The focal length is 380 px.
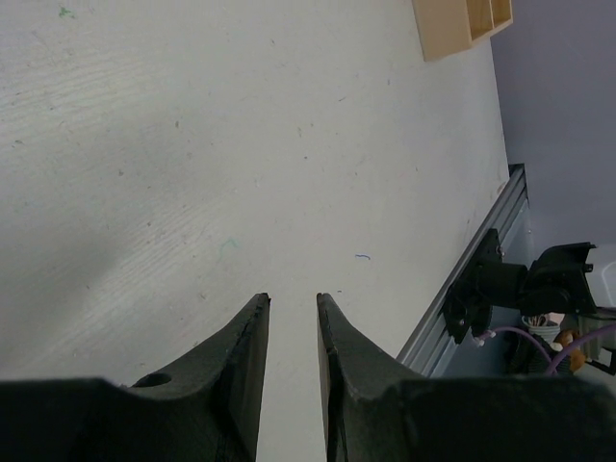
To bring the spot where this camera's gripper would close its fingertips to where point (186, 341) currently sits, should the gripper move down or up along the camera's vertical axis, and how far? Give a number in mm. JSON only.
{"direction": "down", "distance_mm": 41}

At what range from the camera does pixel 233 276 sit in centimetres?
25.0

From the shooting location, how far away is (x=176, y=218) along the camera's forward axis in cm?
22.0

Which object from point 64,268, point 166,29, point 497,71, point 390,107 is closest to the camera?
point 64,268

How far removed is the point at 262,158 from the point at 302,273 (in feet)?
0.312

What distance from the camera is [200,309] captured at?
233mm

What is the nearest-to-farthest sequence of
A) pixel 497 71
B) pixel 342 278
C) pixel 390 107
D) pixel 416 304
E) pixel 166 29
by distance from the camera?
1. pixel 166 29
2. pixel 342 278
3. pixel 390 107
4. pixel 416 304
5. pixel 497 71

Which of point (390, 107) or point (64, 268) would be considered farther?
point (390, 107)

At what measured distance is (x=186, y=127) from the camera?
0.728ft

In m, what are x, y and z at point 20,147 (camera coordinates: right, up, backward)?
(-0.131, 0.038, -0.165)

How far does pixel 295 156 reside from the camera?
0.288m

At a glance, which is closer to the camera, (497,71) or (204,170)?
(204,170)

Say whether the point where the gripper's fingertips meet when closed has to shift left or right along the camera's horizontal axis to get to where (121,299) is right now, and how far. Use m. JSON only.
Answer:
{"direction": "left", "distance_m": 0.095}

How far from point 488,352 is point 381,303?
0.336 metres

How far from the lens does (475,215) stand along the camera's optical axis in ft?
1.851

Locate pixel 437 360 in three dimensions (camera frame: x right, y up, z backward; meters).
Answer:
(0.158, -0.162, -0.478)

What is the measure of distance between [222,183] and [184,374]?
18.3cm

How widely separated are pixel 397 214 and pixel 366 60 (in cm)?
15.4

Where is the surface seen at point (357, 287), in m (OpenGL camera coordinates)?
(0.041, -0.050, -0.352)

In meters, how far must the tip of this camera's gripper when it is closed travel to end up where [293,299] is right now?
0.146

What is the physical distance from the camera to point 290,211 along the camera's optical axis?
28.5 cm

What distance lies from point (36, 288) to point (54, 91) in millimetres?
92

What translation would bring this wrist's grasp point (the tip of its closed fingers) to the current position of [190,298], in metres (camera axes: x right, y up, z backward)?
(-0.067, -0.015, -0.080)

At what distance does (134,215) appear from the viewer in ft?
0.663

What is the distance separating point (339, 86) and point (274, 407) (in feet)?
0.875

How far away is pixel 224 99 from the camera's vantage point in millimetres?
240

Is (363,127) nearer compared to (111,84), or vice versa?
(111,84)
